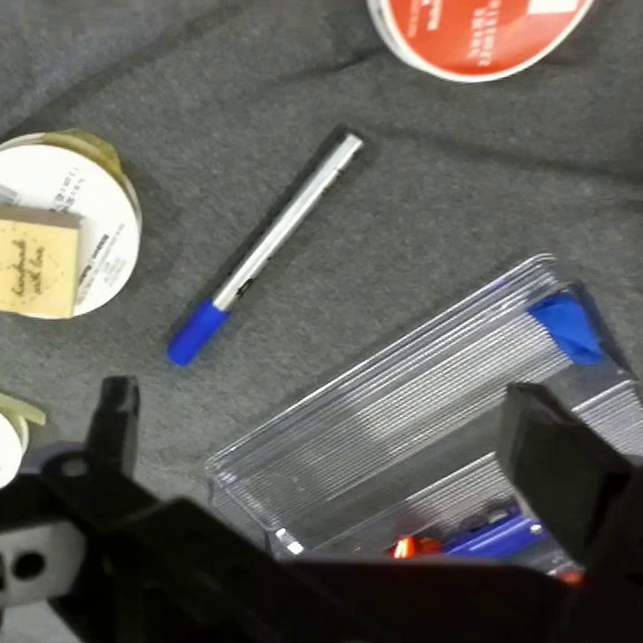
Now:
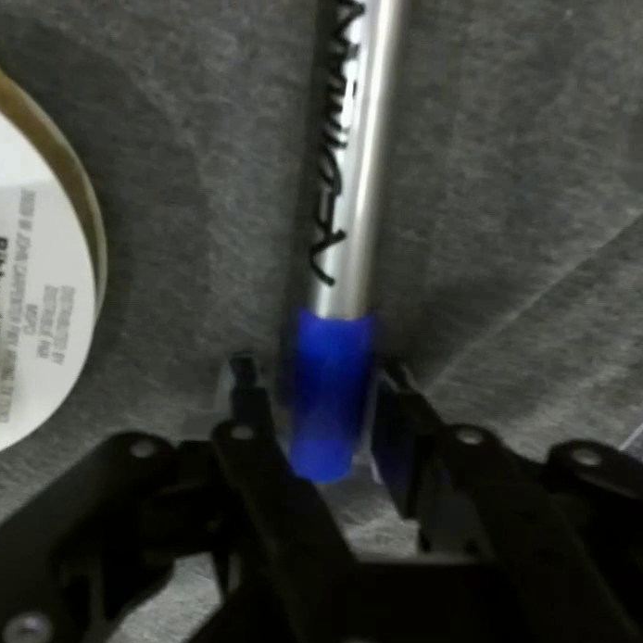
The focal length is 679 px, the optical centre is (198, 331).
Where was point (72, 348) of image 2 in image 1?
[117, 282]
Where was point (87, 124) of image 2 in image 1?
[145, 198]
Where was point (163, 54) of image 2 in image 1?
[182, 184]
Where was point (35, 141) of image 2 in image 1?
[131, 206]
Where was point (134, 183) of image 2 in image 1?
[155, 224]
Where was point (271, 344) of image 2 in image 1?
[188, 300]
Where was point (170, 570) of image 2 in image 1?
on the gripper
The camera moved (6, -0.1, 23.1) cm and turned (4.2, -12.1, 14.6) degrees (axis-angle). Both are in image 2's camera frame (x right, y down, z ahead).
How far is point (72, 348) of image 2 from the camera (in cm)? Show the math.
In image 1: (117, 282)
Lens distortion: small
With the camera's turn undone = (117, 282) rotated by (-4.2, 12.1, -14.6) degrees = (256, 335)
Disparity in x = 256 - 72 = 184 px
Pixels from centre = 256 - 198 = 58 px
Depth = (focal length * move right - pixels from centre * move ahead) / disparity = (679 * 6 - 58 * 23.1) / 184 = (4074 - 1339.8) / 184 = 2734.2 / 184 = 14.9 cm
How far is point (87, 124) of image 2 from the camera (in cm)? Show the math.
In image 1: (145, 198)
Lens distortion: small
With the camera's turn undone = (145, 198) rotated by (-4.2, 12.1, -14.6) degrees = (262, 248)
Disparity in x = 262 - 87 = 175 px
Pixels from centre = 262 - 198 = 64 px
Depth = (focal length * move right - pixels from centre * move ahead) / disparity = (679 * 6 - 64 * 23.1) / 175 = (4074 - 1478.4) / 175 = 2595.6 / 175 = 14.8 cm
